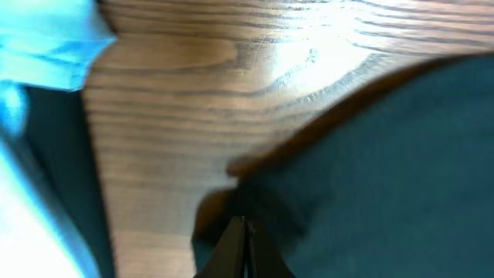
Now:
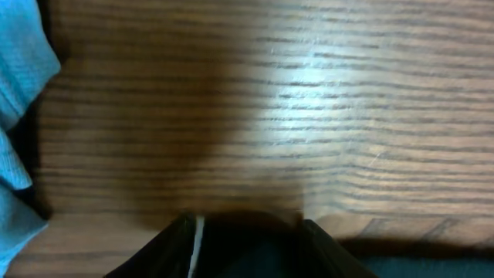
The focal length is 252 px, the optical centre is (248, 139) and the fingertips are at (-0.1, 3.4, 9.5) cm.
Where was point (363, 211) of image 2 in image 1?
[363, 45]
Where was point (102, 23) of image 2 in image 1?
out of view
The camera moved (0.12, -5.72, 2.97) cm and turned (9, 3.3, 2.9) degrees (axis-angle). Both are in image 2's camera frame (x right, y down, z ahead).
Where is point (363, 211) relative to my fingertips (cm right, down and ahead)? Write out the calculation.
Same point in image 1: (363, 45)
Lens distortion: small
With the camera's turn undone = (363, 45) rotated by (-9, -3.3, -2.9) degrees = (338, 85)
Shift in y = 85 - 211 = -126 px
Pixels from centre = 85 - 139 = -54 px
Depth = (focal length × move down - pixels from centre × move ahead) / shift = (252 × (-5.72) - (-54) × 2.97) / (-126) = (-1441.44 - (-160.38)) / (-126) = -1281.06 / (-126) = 10.2 cm
Right of the camera = (x - centre x) × depth / focal length = (363 - 248) × 10.2 / 252 = 4.7 cm
Down from the camera = (y - centre y) × depth / focal length = (211 - 139) × 10.2 / 252 = 2.9 cm
From the fingertips = (right, down, depth) - fingertips = (4.7, 2.9, 10.2) - (-0.1, 3.4, 9.5) = (4.8, -0.5, 0.7) cm
Would closing now pinch that exact spot? maybe
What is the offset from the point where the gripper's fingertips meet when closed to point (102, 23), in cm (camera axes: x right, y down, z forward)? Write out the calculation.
Same point in image 1: out of view, so can't triangulate
Depth by eye ≈ 8.0 cm
Right of the camera = (x - centre x) × depth / focal length = (102 - 248) × 8.0 / 252 = -4.6 cm
Down from the camera = (y - centre y) × depth / focal length = (23 - 139) × 8.0 / 252 = -3.7 cm
From the fingertips = (right, down, depth) - fingertips = (-4.6, -3.7, 8.0) - (-0.1, 3.4, 9.5) = (-4.5, -7.1, -1.5) cm
Would closing now pinch that exact spot? no
